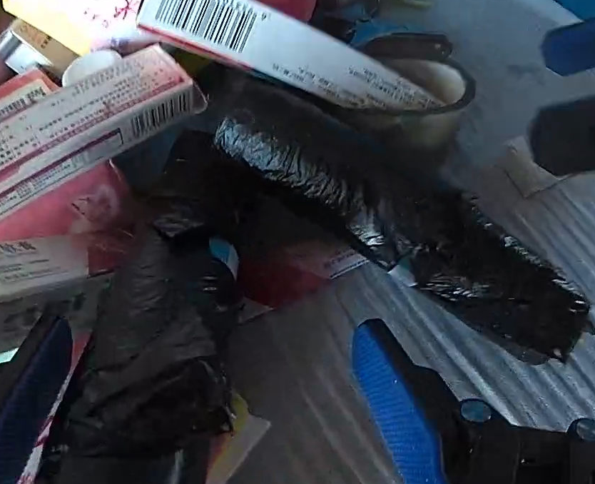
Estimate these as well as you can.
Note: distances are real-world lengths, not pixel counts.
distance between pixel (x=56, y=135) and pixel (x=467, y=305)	6 inches
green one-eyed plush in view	No
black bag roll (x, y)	(x=145, y=365)
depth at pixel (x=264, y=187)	6 inches
